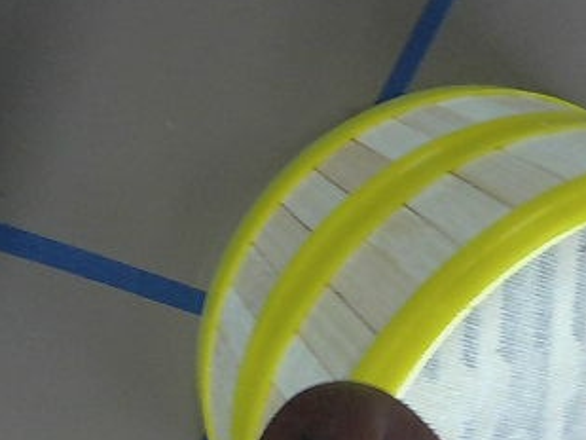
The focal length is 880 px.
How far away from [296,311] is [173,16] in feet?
0.370

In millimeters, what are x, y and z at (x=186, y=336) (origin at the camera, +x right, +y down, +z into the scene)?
(-42, 46, 347)

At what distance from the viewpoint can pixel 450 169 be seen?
272 millimetres

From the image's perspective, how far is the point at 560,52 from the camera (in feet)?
1.193

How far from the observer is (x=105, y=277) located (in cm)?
32.7

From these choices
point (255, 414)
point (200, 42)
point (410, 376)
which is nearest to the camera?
point (410, 376)

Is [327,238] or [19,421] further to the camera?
[19,421]

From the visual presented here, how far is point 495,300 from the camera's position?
0.937ft

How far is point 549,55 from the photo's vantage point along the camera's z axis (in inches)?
14.27

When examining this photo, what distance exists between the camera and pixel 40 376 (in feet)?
1.085

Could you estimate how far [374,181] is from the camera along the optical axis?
286 mm

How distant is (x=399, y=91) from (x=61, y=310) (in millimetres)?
153

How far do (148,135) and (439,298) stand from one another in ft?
0.430

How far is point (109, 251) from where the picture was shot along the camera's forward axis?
0.324 metres

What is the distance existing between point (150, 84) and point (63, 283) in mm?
80

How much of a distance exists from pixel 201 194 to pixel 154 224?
21 millimetres

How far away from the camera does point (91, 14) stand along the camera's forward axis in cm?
29.5

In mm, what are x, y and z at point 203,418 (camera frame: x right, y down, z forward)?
(-36, 80, 360)

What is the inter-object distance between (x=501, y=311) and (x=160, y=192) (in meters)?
0.128

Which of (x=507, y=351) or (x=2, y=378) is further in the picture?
(x=2, y=378)

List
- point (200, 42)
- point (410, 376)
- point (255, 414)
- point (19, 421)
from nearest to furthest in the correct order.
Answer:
point (410, 376) < point (255, 414) < point (200, 42) < point (19, 421)

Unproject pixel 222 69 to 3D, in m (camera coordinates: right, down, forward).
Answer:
(-0.025, -0.055, 0.317)

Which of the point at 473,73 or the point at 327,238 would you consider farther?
the point at 473,73
